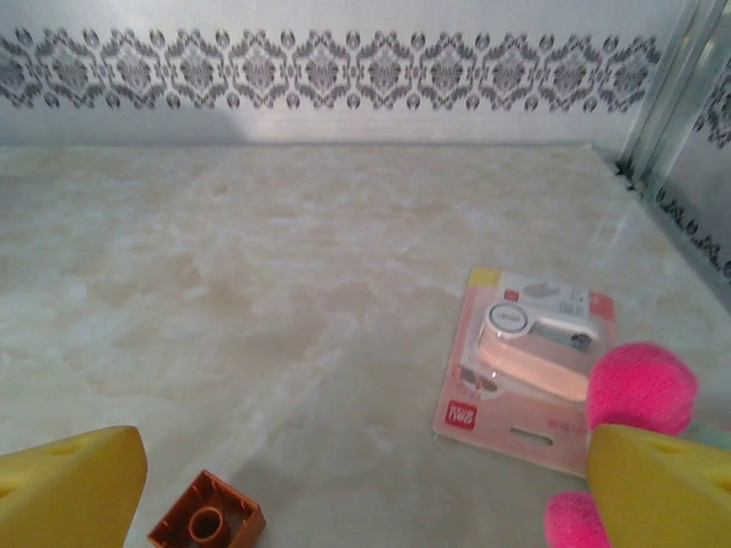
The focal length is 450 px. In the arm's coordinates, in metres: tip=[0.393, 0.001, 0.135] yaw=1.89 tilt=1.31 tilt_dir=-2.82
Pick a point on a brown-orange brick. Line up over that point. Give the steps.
Brown-orange brick: pixel (206, 525)
Where the gripper would land: below the picture
Offset right in the picture ~ -0.067 m
Offset up in the picture ~ 0.024 m
Picture right, in the arm's axes = (cos(yaw), sin(yaw)) = (cos(1.89), sin(1.89)) = (-0.314, 0.949)
Picture up, in the arm's axes = (-sin(yaw), cos(yaw)) = (-0.949, -0.314)
Move = offset right * picture right + offset up * picture up = -0.067 * (-0.314, 0.949) + 0.024 * (-0.949, -0.314) = (-0.002, -0.071) m
Goal = tip + move = (0.393, 0.001) + (-0.002, -0.071) = (0.391, -0.070) m
Length of the move = sqrt((-0.002)**2 + (-0.071)**2) = 0.071 m
Lined up before moving (within 0.02 m)? 0.071 >= 0.02, so no
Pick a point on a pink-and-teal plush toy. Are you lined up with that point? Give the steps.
Pink-and-teal plush toy: pixel (640, 388)
Where the gripper would land: below the picture
Offset right in the picture ~ 0.105 m
Offset up in the picture ~ 0.055 m
Picture right, in the arm's axes = (cos(yaw), sin(yaw)) = (cos(1.89), sin(1.89)) = (-0.314, 0.949)
Picture up, in the arm's axes = (-sin(yaw), cos(yaw)) = (-0.949, -0.314)
Move = offset right * picture right + offset up * picture up = 0.105 * (-0.314, 0.949) + 0.055 * (-0.949, -0.314) = (-0.085, 0.082) m
Goal = tip + move = (0.393, 0.001) + (-0.085, 0.082) = (0.308, 0.083) m
Length of the move = sqrt((-0.085)**2 + 0.082**2) = 0.118 m
Lined up (within 0.02 m)? 0.118 >= 0.02, so no
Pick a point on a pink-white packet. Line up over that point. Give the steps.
Pink-white packet: pixel (525, 365)
Where the gripper would land: below the picture
Offset right in the picture ~ 0.086 m
Offset up in the picture ~ 0.104 m
Picture right, in the arm's axes = (cos(yaw), sin(yaw)) = (cos(1.89), sin(1.89)) = (-0.314, 0.949)
Picture up, in the arm's axes = (-sin(yaw), cos(yaw)) = (-0.949, -0.314)
Move = offset right * picture right + offset up * picture up = 0.086 * (-0.314, 0.949) + 0.104 * (-0.949, -0.314) = (-0.126, 0.049) m
Goal = tip + move = (0.393, 0.001) + (-0.126, 0.049) = (0.267, 0.050) m
Length of the move = sqrt((-0.126)**2 + 0.049**2) = 0.135 m
Lined up before moving (within 0.02 m)? 0.135 >= 0.02, so no
